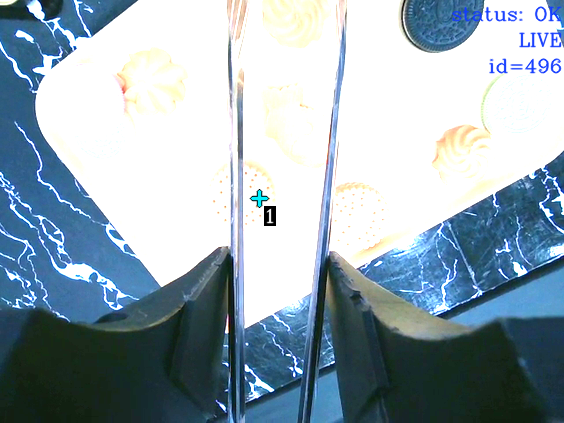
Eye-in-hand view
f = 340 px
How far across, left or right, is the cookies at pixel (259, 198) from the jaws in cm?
1.5 cm left

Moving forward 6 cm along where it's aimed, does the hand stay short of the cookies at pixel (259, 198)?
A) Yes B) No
A) Yes

